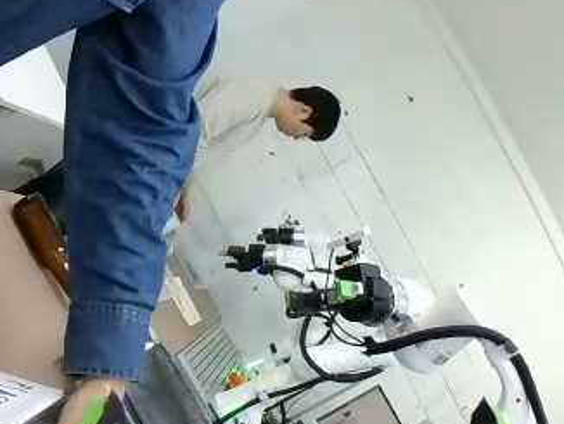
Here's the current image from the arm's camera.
[request] What depth would a depth sensor at the camera report for the spot at pixel (314, 42)?
[1] 3.65 meters
[2] 6.90 meters
[3] 1.93 meters
[reply] [1]
[request] By how much does the camera's distance to the spot at pixel (236, 212) exceed its distance to the spot at pixel (144, 87)?
[1] 3.02 meters
[2] 1.52 meters
[3] 0.77 meters
[reply] [1]
[request] What's the camera's distance to the spot at pixel (504, 215)?
[1] 1.90 meters
[2] 3.44 meters
[3] 11.34 meters
[4] 6.25 meters
[reply] [2]
[request] What's the 3D distance the spot at pixel (314, 42) to the spot at pixel (540, 305)?
[1] 2.89 meters
[2] 2.02 meters
[3] 1.41 meters
[4] 4.15 meters
[reply] [2]
[request] Give the depth of the spot at pixel (97, 54) relative to the camera.
[1] 0.59 meters
[2] 0.93 meters
[reply] [1]
[request] Need to know the nearer one: the spot at pixel (201, 405) or the spot at pixel (540, 305).
[1] the spot at pixel (201, 405)
[2] the spot at pixel (540, 305)
[reply] [1]
[request] Distance of the spot at pixel (201, 405) relative to the spot at pixel (504, 215)?
[1] 2.81 meters
[2] 1.84 meters
[reply] [1]
